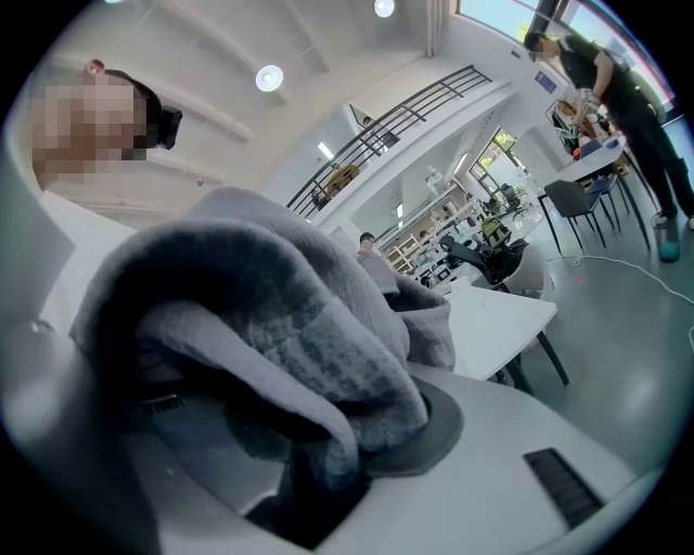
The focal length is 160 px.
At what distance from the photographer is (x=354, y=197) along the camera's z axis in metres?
3.03

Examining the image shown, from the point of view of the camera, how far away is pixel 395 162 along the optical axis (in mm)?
2662

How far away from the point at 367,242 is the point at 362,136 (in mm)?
2671

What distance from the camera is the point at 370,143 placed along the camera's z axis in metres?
3.11

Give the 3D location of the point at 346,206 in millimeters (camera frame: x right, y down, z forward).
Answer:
(27, -1367, 3104)

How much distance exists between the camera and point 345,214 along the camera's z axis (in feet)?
10.31

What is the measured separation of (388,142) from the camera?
9.261ft

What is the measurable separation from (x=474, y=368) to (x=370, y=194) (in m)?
3.14

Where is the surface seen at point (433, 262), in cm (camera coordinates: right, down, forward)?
(159.0, -22.3, 273.7)

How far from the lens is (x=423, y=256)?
280.7cm

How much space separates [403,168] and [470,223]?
5.655 ft

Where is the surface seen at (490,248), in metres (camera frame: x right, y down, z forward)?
(1.639, -0.298, 1.472)

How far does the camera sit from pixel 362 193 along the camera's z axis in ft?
9.73

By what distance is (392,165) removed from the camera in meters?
2.69

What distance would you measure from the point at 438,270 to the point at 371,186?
201.8 centimetres

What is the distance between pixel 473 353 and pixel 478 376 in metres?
0.08

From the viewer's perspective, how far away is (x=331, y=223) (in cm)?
326.5
